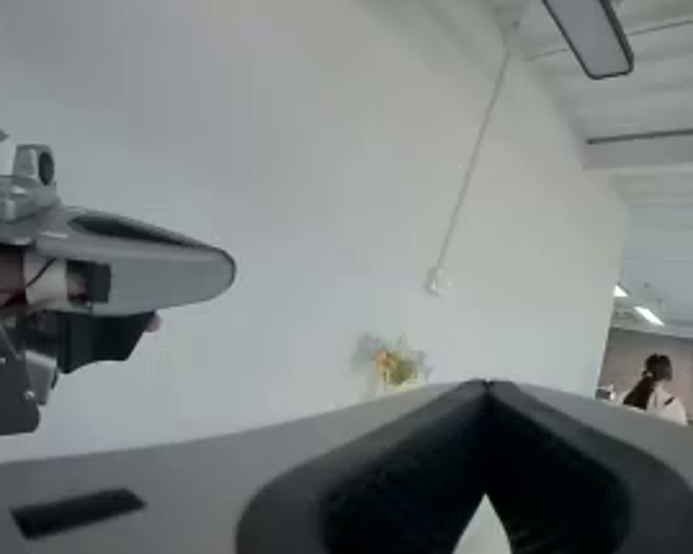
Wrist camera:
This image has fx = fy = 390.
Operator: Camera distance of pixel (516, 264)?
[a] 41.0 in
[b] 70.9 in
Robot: [b] 70.9 in
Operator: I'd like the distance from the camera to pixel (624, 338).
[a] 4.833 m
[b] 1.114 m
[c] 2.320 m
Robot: [a] 4.833 m
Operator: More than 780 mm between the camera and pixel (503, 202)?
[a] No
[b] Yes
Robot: [b] Yes
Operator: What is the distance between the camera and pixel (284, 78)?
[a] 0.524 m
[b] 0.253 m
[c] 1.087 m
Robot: [c] 1.087 m
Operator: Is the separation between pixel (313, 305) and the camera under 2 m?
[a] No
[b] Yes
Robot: [b] Yes
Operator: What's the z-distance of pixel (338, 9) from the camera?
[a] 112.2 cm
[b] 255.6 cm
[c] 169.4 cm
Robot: [a] 112.2 cm
